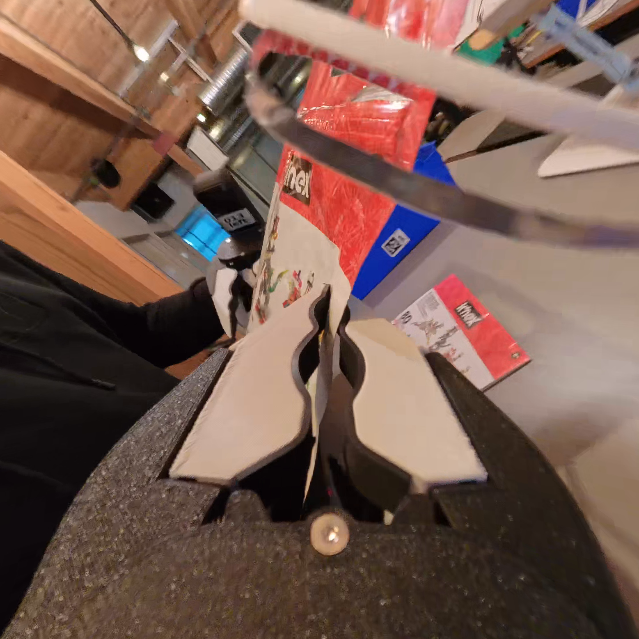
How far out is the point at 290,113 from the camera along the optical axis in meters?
0.084

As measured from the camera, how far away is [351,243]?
0.375 ft

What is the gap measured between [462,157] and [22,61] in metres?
3.199

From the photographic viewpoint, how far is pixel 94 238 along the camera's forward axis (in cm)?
85.1

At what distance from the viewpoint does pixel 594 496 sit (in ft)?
0.532

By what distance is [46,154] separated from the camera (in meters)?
3.893

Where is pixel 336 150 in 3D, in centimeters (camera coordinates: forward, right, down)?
(7.6, 0.4, -3.9)

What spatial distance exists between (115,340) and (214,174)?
235mm

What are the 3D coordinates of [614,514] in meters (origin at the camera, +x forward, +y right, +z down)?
(0.152, 0.142, 0.093)

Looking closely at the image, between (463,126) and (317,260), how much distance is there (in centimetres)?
92.1

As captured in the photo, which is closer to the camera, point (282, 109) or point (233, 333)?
point (282, 109)

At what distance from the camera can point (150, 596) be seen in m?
0.045

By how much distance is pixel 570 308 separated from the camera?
0.244 meters

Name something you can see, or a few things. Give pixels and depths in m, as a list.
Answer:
- blue bin (395, 244): 0.550 m

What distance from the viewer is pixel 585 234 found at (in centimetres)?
8.9

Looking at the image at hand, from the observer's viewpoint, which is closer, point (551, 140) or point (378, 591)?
point (378, 591)

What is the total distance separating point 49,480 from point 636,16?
2451 mm

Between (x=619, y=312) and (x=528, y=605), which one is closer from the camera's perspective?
(x=528, y=605)
